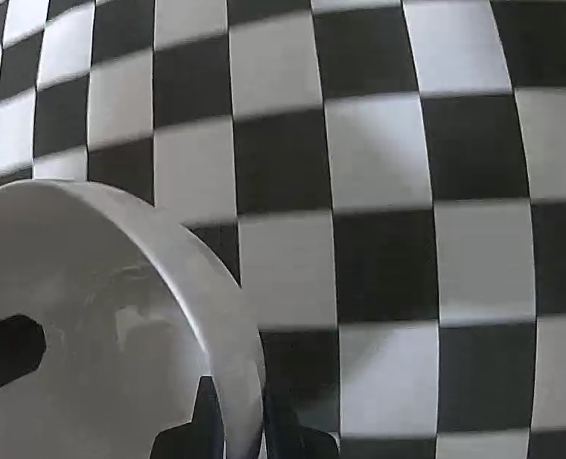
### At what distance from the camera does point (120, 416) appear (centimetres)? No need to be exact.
16 centimetres.

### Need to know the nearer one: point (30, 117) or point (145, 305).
Point (145, 305).

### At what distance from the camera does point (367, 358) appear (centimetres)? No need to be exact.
16 centimetres.

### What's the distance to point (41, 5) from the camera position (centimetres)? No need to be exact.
22 centimetres.

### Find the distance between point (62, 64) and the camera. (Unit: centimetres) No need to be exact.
21 centimetres.

